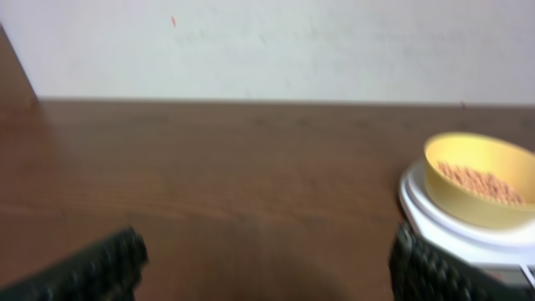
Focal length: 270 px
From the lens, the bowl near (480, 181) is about three hundred five millimetres away.
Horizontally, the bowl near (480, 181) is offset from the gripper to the right.
